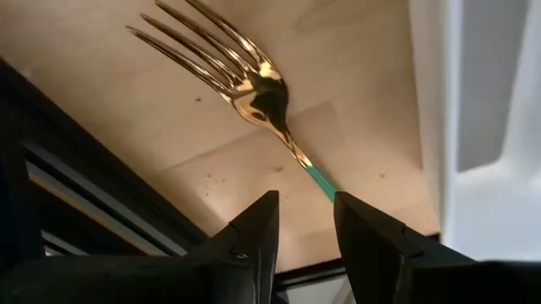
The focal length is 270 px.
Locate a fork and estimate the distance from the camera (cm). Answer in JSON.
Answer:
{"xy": [253, 89], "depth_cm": 11.7}

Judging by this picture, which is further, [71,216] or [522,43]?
[71,216]

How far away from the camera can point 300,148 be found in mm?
139

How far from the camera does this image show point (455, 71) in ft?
0.34

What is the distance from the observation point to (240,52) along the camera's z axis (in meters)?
0.11

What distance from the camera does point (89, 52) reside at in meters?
0.11

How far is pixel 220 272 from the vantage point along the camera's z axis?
0.04 m

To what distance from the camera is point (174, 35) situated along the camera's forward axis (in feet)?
0.34

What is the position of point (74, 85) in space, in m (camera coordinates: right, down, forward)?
(-0.085, -0.030, 0.116)

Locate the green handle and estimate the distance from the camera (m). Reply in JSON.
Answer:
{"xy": [319, 181], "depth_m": 0.155}

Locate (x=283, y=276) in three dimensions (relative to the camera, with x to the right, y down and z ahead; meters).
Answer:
(0.009, 0.104, 0.232)

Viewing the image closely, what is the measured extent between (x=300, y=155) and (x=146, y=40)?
8.5cm

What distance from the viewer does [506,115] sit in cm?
11.5

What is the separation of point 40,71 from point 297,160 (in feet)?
0.39

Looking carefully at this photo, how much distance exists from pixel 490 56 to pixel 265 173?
0.11 metres

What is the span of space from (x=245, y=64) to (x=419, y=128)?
88 millimetres

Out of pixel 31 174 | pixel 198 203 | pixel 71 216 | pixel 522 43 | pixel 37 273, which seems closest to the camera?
pixel 37 273

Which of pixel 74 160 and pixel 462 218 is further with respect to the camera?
pixel 462 218

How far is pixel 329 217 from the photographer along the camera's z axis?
0.18 m
